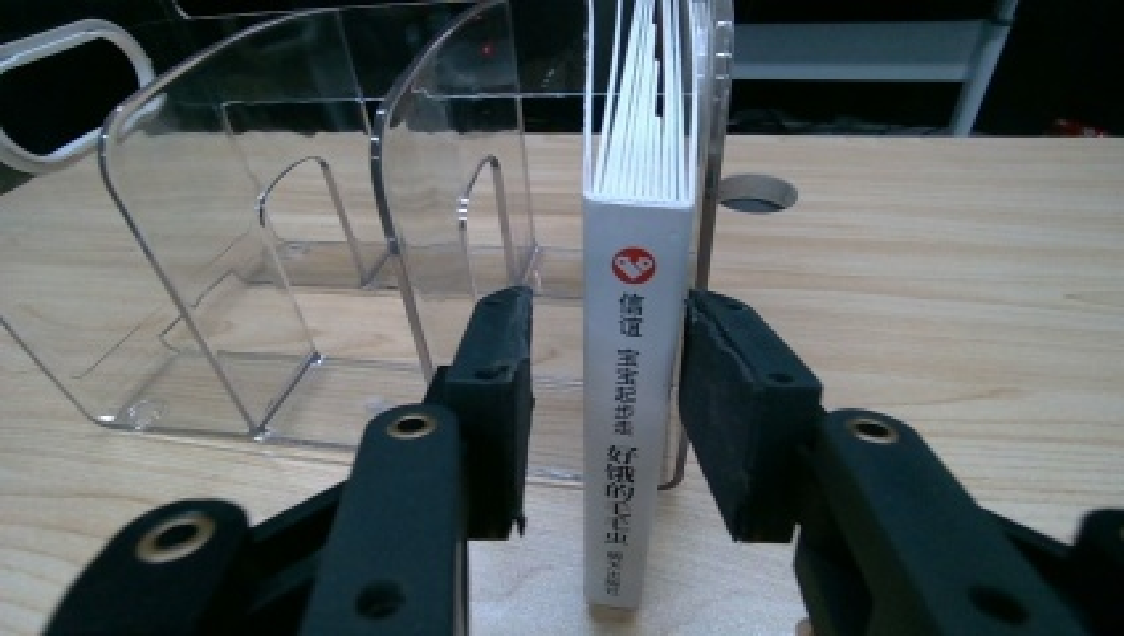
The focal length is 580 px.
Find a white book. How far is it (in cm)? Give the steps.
Pixel: (642, 157)
Edge pixels: (585, 300), (683, 304)
Size in pixels = sqrt((683 - 585)^2 + (304 - 300)^2) = 98 px
Physical size ≈ 1.4 cm
Distance = focal length * physical size / size in pixels = 580 * 1.4 / 98 = 8.3 cm
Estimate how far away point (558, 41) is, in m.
0.242
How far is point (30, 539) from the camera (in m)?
0.202
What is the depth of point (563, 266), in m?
0.302
